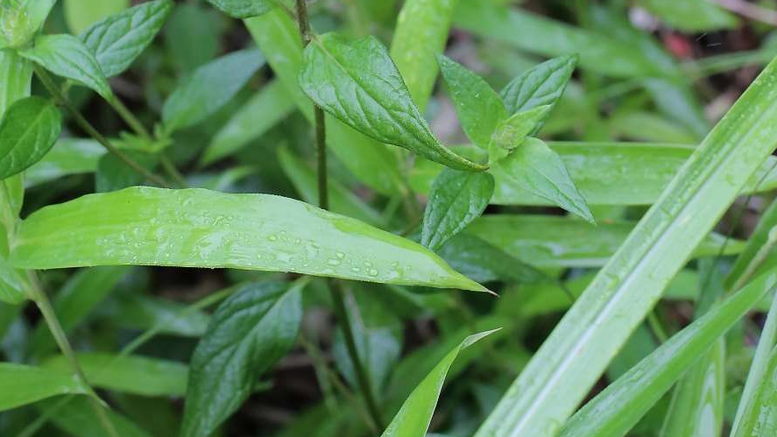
Prompt: What's the depth of the green leaf @ <223, 239> in this frame? [m] Answer in JSON.
Response: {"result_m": 0.315}

Prompt: How far from the camera would you say the point at <383, 362> is? [m] Answer in JSON.
Response: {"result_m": 0.444}

Prompt: The green leaf @ <223, 239> to the point at <383, 362>, how far? [m] Answer in JSON.
Response: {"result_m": 0.147}

Prompt: What's the camera depth reading for the point at <212, 87>? [m] Answer in JSON.
Response: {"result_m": 0.397}

Prompt: Which has the lower depth value, the point at <293, 242> or the point at <624, 162>? Answer in JSON.
Response: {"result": "point at <293, 242>"}

Prompt: how far is the point at <212, 87> from the point at <293, 242> in real life
[m] Answer in JSON.
Response: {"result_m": 0.092}

